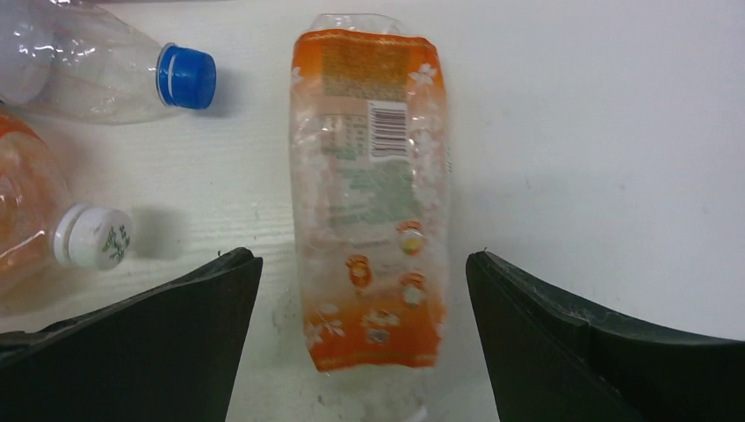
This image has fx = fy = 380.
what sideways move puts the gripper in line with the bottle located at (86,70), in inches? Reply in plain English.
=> The arm's lateral step to align the jaws with the bottle located at (86,70) is 5.4 inches left.
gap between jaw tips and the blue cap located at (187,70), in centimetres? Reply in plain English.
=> Distance from the claw tips to the blue cap located at (187,70) is estimated at 12.9 centimetres.
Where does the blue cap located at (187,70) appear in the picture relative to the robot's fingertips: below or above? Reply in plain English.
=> In the picture, the blue cap located at (187,70) is above the robot's fingertips.
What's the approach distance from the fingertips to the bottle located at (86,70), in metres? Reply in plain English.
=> Only counting the approach direction, the bottle located at (86,70) is forward of the fingertip plane by 0.091 metres.
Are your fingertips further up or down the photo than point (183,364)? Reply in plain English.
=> The fingertips are further up in the photo.
